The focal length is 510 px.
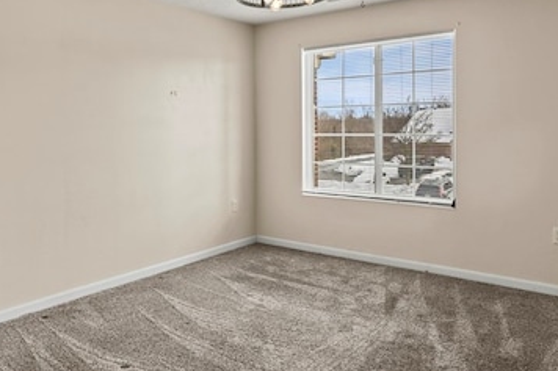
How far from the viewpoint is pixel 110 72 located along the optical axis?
3919mm

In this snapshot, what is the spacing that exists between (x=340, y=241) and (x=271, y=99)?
5.35 ft

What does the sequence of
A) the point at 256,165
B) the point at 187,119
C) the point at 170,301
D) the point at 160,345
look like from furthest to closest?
the point at 256,165
the point at 187,119
the point at 170,301
the point at 160,345

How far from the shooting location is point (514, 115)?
12.8 ft

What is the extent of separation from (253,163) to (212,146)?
666mm

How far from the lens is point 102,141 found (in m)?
3.93

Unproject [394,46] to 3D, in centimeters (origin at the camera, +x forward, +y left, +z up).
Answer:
(459, -106, 130)

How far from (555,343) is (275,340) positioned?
63.6 inches

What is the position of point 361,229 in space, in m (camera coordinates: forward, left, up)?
(4.84, -0.76, -0.39)

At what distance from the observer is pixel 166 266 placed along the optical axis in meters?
4.54

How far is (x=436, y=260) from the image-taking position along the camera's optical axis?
4438 millimetres

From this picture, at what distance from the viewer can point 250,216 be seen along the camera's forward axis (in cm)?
552

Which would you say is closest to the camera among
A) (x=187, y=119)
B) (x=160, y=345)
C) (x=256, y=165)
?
(x=160, y=345)

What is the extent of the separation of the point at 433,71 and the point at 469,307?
198cm

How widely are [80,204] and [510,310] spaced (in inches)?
124

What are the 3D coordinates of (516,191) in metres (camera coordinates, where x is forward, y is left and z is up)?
(3.98, -1.82, -0.03)

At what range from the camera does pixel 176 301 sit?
149 inches

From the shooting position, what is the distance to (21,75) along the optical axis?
336 centimetres

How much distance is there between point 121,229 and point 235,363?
1.77 m

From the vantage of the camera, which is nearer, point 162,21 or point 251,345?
point 251,345

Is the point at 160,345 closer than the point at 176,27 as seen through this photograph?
Yes

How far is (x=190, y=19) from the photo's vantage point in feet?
15.0

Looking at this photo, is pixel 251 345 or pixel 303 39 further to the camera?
pixel 303 39
